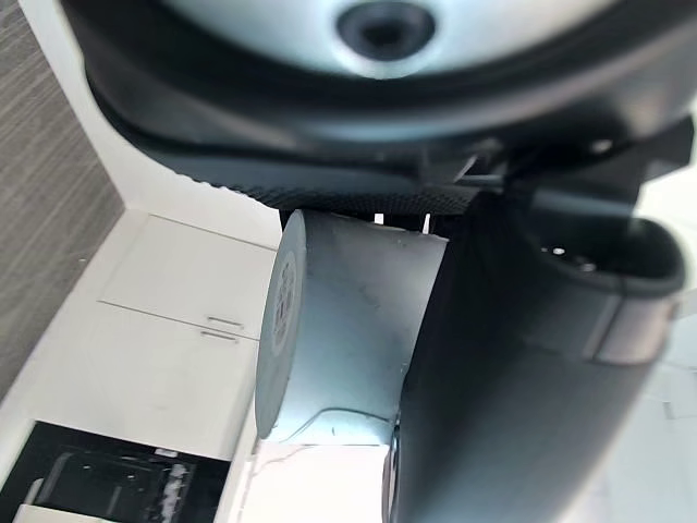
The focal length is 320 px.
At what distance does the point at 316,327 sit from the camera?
77 millimetres

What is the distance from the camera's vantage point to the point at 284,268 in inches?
3.80

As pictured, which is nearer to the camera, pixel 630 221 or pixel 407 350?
pixel 630 221

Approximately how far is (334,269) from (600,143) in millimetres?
57

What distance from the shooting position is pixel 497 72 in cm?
4.3

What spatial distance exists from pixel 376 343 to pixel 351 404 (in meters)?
0.016

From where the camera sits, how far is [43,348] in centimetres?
112.2

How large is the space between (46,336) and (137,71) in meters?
1.562

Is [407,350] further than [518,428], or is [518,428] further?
[407,350]

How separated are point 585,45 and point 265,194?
2.52 inches

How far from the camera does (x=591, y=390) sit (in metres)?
0.048

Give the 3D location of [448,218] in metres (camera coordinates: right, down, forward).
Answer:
(0.026, -0.018, 0.100)

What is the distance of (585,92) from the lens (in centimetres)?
4.2

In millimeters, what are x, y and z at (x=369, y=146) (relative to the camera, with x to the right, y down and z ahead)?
(1, -20, 50)

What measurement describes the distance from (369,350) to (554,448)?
40mm

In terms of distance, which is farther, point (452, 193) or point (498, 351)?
point (452, 193)

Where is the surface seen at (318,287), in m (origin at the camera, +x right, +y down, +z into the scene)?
(-0.011, 0.002, 0.079)

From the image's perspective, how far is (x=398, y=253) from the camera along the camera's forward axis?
3.50 inches

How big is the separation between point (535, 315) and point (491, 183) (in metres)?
0.024

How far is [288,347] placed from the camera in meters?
0.082

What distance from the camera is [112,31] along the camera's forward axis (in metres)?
0.041
